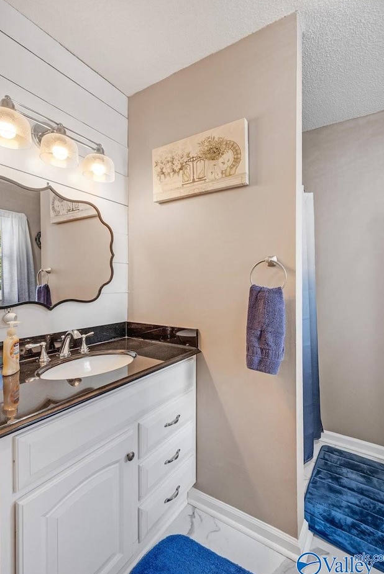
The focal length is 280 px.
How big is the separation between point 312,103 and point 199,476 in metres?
2.50

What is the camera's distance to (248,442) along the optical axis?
4.66ft

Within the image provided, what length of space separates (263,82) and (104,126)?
93cm

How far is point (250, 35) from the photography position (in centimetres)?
141

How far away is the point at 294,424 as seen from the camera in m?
1.29

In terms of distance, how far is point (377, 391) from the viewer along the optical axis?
201 centimetres

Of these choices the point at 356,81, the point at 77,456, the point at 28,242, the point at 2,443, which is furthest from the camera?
the point at 356,81

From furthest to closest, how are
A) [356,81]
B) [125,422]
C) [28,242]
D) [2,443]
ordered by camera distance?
[356,81]
[28,242]
[125,422]
[2,443]

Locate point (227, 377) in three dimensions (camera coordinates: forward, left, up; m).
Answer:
(1.49, -0.19, -0.48)

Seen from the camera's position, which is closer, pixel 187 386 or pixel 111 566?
pixel 111 566

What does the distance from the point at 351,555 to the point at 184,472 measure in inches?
33.1

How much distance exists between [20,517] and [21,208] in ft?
3.86

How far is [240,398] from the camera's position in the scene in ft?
4.74

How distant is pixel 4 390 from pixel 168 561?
1.04 meters

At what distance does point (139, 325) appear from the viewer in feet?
5.98

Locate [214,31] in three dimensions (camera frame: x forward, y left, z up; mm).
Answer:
(1390, -108, 1251)

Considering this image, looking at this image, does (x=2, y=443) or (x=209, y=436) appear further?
(x=209, y=436)

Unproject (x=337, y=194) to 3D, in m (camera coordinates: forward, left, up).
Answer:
(2.15, -1.11, 0.70)

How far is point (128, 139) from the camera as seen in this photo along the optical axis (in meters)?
1.87

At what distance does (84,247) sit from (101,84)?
0.98m

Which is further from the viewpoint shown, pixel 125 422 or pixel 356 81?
pixel 356 81

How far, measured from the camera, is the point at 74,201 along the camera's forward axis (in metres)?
1.54

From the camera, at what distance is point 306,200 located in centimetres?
194
